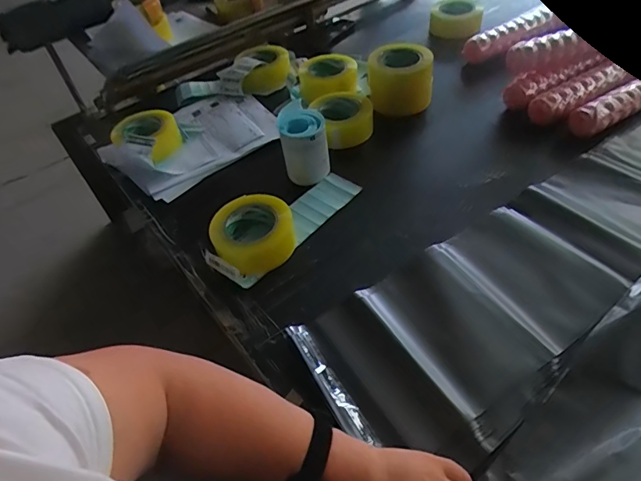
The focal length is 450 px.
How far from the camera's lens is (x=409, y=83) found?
0.874 m

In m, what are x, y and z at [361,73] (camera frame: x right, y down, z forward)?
(0.090, -0.371, 0.993)

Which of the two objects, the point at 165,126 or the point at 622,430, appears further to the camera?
the point at 165,126

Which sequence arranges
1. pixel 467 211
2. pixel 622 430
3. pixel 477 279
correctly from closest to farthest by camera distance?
pixel 622 430
pixel 477 279
pixel 467 211

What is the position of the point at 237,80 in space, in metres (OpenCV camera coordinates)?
(-0.186, -0.359, 1.002)

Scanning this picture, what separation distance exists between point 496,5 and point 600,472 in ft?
3.778

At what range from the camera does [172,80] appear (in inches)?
45.26

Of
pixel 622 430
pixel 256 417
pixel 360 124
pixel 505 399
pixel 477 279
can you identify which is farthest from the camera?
pixel 360 124

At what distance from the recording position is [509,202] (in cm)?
70.2

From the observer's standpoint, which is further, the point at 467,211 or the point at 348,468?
the point at 467,211

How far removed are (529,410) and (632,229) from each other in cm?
34.5

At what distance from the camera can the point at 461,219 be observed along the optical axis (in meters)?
0.689

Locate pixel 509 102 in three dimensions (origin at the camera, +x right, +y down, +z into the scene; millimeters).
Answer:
(367, -267, 866)

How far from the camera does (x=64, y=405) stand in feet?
0.744

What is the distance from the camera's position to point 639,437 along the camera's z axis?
42.8 cm

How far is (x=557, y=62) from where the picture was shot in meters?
0.849

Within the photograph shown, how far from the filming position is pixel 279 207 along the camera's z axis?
68.5cm

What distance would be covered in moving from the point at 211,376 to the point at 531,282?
17.94 inches

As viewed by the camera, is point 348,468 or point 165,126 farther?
point 165,126

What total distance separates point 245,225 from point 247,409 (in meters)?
0.395

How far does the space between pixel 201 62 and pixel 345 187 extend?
2.072 feet

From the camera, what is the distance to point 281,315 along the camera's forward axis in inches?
24.18

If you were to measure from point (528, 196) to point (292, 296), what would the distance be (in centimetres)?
40.0
